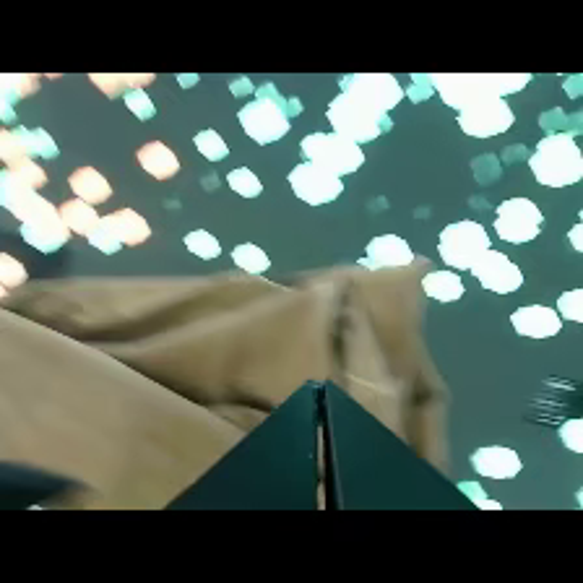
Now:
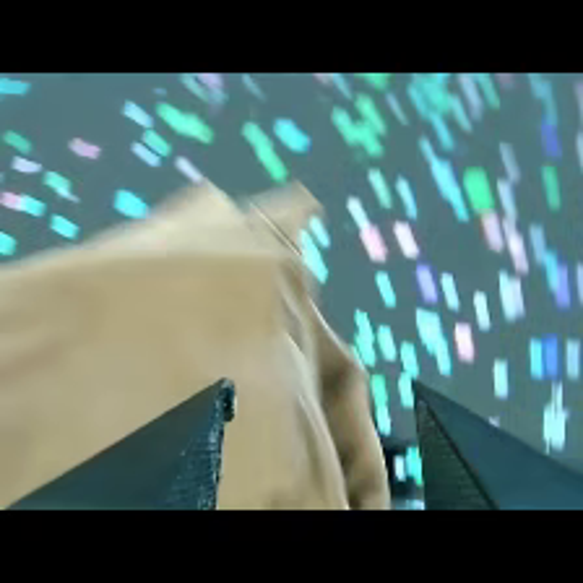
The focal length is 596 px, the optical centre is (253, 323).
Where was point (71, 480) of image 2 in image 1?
on the gripper
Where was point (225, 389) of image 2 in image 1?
on the gripper
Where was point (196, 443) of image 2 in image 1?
on the gripper
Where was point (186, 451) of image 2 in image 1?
on the gripper
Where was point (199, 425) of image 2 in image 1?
on the gripper
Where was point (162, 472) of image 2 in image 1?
on the gripper
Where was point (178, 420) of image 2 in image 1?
on the gripper
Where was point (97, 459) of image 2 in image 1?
on the gripper
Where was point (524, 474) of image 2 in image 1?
on the gripper
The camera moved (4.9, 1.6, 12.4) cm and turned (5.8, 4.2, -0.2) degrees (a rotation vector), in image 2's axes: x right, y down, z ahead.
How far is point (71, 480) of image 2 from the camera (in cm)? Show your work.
Same point in image 1: it moves with the camera, so can't triangulate
Depth ≈ 10.6 cm
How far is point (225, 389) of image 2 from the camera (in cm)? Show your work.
Same point in image 1: it moves with the camera, so can't triangulate
Depth ≈ 15.8 cm
